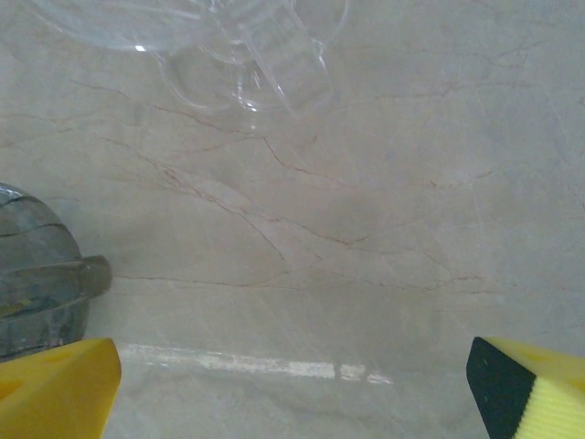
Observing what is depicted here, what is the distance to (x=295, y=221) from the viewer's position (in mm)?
165

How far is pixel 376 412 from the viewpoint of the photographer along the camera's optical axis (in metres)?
0.159

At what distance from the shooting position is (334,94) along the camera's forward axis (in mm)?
162

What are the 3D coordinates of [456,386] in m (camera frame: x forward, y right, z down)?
(0.154, 0.073, 0.072)

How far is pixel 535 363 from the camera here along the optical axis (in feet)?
0.242

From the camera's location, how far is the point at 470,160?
153 millimetres

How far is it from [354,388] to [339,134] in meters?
0.114

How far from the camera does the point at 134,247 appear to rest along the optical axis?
0.177 m

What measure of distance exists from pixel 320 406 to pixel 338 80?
0.487 ft

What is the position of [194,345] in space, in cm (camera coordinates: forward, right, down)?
(17.2, -4.5, 6.0)

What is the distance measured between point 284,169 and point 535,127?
10.8cm

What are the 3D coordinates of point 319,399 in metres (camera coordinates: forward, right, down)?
(0.163, 0.014, 0.081)

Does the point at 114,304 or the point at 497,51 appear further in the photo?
the point at 114,304

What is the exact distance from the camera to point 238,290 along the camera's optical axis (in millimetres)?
169

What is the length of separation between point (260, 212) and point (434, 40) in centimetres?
10.8

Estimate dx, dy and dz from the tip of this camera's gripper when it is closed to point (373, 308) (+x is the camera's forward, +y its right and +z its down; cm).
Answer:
(6.7, 3.6, 0.4)

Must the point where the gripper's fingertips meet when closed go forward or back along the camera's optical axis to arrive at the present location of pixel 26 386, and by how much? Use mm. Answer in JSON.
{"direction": "back", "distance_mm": 26}

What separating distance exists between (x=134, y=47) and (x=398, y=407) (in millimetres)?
211

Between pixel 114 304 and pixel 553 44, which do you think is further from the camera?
pixel 114 304

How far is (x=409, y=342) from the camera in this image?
0.516ft

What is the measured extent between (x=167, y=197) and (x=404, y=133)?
114 mm

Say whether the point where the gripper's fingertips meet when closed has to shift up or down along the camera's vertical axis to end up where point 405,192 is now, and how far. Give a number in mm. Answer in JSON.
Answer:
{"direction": "up", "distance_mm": 47}

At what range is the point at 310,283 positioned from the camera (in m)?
0.164

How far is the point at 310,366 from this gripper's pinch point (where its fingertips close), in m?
0.078
